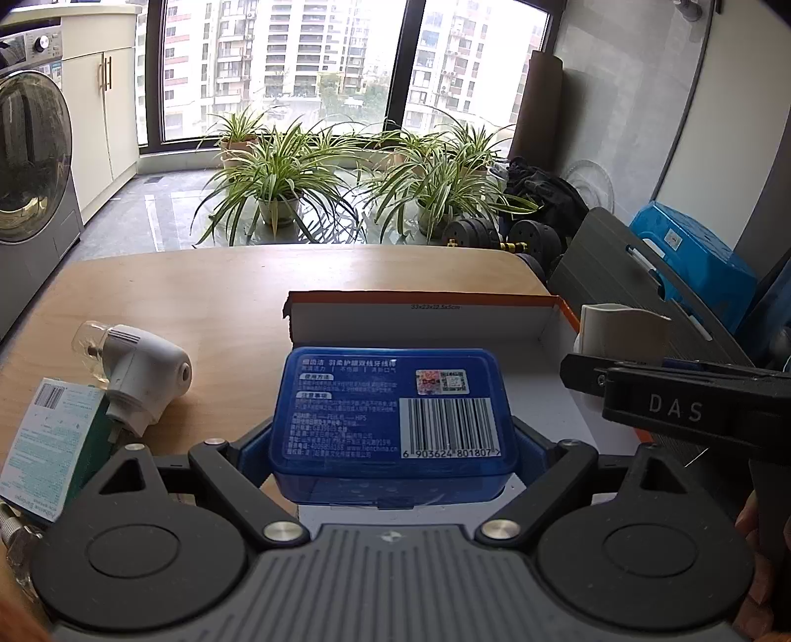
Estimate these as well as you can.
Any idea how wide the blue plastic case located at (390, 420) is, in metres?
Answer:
About 0.081 metres.
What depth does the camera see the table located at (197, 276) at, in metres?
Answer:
About 0.312 metres.
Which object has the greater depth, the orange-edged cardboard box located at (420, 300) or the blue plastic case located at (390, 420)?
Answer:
The orange-edged cardboard box.
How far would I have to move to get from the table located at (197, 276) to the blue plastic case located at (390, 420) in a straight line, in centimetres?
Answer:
About 28.0 centimetres.
